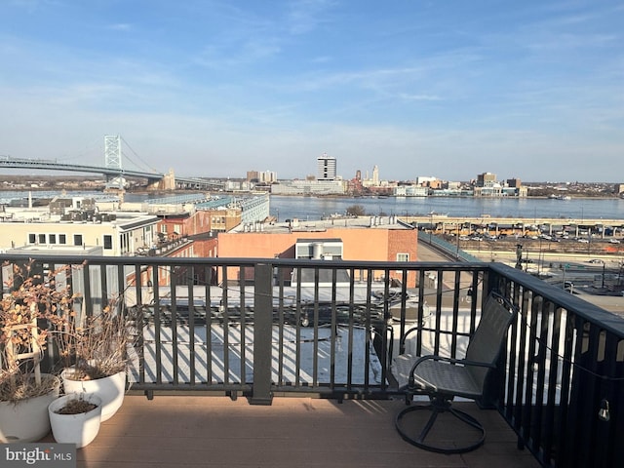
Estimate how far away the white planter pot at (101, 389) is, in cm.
199.4
